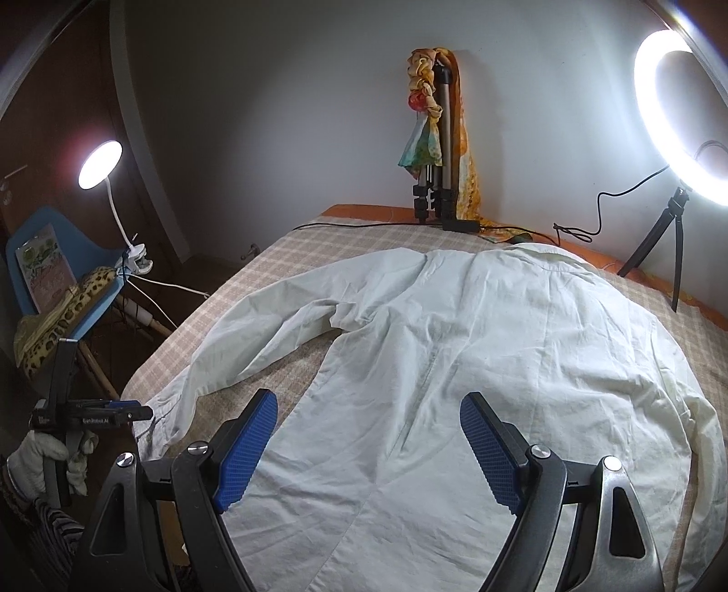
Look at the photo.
The camera sees the spot at pixel (215, 282) at a depth of 44.8 inches.
Looking through the camera, the spot at pixel (485, 426) is about 3.4 inches away.
The camera sees the spot at pixel (391, 467) at a depth of 7.9 inches.
Seen from the camera, the spot at pixel (533, 353) lies at a depth of 9.7 inches.
